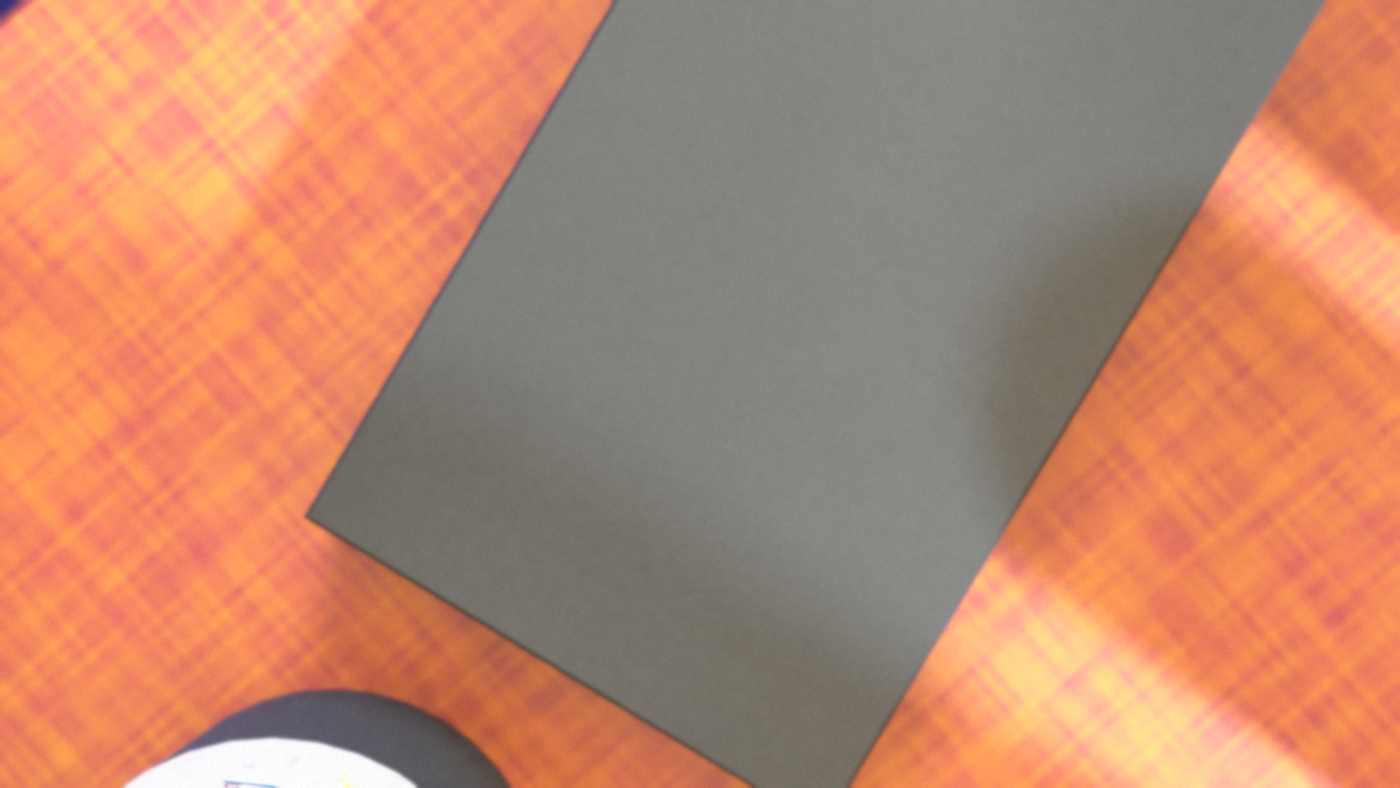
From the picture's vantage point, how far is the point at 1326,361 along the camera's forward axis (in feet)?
0.912

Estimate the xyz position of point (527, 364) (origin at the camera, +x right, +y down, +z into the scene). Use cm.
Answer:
(-2.8, -0.5, 25.2)

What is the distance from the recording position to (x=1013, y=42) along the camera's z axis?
25.2 centimetres

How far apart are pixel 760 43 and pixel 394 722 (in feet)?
0.419

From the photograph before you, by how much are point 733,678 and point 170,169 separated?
134mm

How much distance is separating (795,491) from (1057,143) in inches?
2.75

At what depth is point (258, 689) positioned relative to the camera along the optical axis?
27.9cm

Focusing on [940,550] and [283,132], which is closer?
[940,550]

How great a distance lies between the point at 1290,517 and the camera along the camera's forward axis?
278mm

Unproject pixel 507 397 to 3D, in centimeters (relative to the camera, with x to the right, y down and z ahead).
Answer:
(-3.1, 0.1, 25.2)

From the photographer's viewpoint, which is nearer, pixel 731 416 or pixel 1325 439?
pixel 731 416

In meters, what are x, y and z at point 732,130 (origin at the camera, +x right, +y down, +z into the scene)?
(0.005, -0.042, 0.252)

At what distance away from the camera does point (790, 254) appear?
0.252 m

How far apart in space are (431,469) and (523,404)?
1.8 centimetres

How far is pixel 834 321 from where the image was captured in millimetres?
252

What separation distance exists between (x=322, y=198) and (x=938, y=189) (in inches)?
4.28

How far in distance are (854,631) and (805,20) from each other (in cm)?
9.9

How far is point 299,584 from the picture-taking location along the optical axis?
279 millimetres

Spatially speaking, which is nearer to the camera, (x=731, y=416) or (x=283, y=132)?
(x=731, y=416)

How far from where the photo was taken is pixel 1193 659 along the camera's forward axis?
0.279 m

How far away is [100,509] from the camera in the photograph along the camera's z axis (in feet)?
0.916
